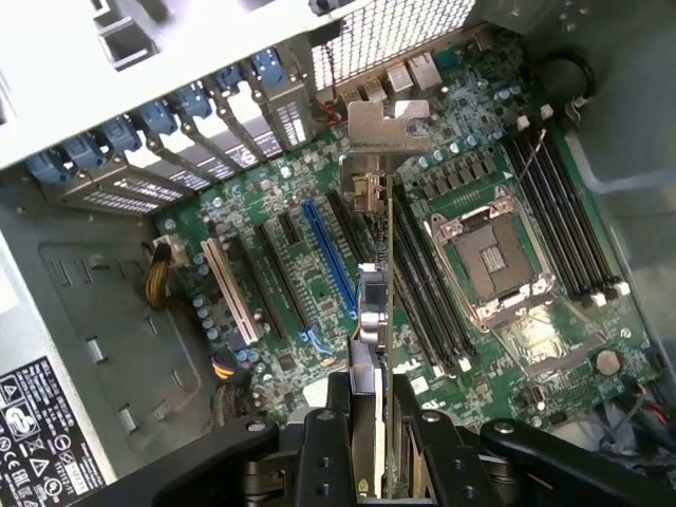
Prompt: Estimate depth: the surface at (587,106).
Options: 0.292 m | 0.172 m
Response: 0.292 m

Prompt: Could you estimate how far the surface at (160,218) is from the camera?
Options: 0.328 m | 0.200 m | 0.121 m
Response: 0.328 m

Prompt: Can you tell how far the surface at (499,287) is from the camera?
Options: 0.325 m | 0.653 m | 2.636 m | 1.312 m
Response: 0.325 m

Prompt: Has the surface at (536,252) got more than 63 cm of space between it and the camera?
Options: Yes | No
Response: No

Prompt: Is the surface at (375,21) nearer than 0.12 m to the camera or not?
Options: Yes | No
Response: No

